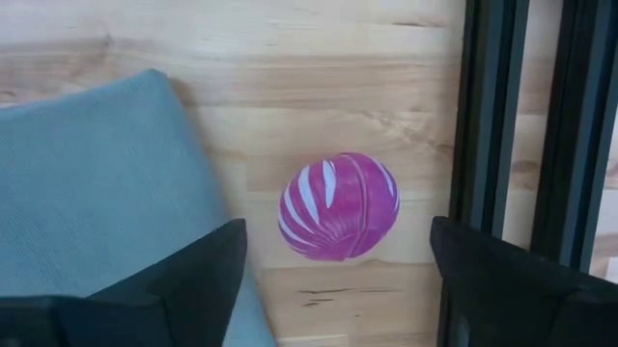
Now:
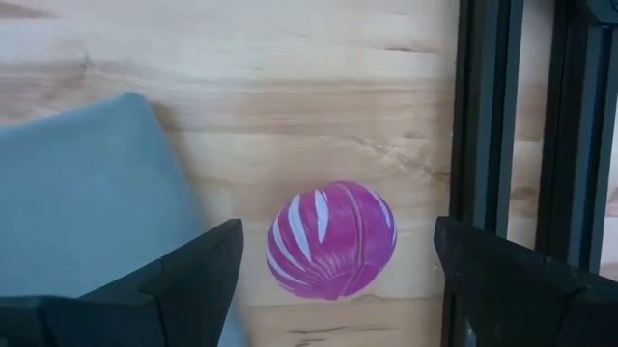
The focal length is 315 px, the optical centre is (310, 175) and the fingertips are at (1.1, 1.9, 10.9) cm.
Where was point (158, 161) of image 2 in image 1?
[179, 134]
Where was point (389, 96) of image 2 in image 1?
[397, 72]
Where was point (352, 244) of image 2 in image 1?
[358, 210]
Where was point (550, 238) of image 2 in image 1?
[550, 211]
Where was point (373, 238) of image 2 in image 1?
[377, 205]
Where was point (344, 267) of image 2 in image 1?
[349, 231]
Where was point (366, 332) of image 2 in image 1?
[371, 293]
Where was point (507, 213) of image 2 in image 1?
[506, 191]
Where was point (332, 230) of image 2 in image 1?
[339, 198]
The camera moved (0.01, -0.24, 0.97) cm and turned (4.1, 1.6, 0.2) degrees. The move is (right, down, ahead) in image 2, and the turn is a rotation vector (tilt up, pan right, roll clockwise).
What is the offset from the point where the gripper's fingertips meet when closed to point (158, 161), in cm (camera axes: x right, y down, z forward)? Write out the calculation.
Match in image 1: (179, 134)
Lens distortion: small
Without the rotation = (179, 134) rotated by (-4.1, -1.6, -0.2) degrees = (169, 157)
Disparity in x = 169 - 158 = 11 px
Pixels from centre = 169 - 310 = -141 px
Depth = (focal length * move right - pixels from centre * move ahead) / disparity = (315 * 0.01 - (-141) * 0.97) / 11 = (3.15 - (-136.77)) / 11 = 139.92 / 11 = 12.7 cm
Right of the camera = (x - centre x) * depth / focal length = (158 - 310) * 12.7 / 315 = -6.1 cm
Down from the camera = (y - centre y) * depth / focal length = (161 - 175) * 12.7 / 315 = -0.6 cm
From the fingertips = (right, down, depth) - fingertips = (-6.1, -0.6, 12.7) - (1.1, 1.9, 10.9) = (-7.2, -2.5, 1.8) cm
Between the fingers? no
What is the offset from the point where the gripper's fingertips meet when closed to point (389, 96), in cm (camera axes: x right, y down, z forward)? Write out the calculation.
Match in image 1: (397, 72)
Lens distortion: small
Without the rotation = (397, 72) rotated by (-4.1, -1.6, -0.2) degrees = (386, 97)
Disparity in x = 386 - 389 = -3 px, too small to triangulate
Estimated depth: about 15.8 cm
Right of the camera = (x - centre x) * depth / focal length = (389 - 310) * 15.8 / 315 = 4.0 cm
Down from the camera = (y - centre y) * depth / focal length = (96 - 175) * 15.8 / 315 = -4.0 cm
From the fingertips = (right, down, depth) - fingertips = (4.0, -4.0, 15.8) - (1.1, 1.9, 10.9) = (2.9, -5.9, 4.9) cm
Between the fingers? no
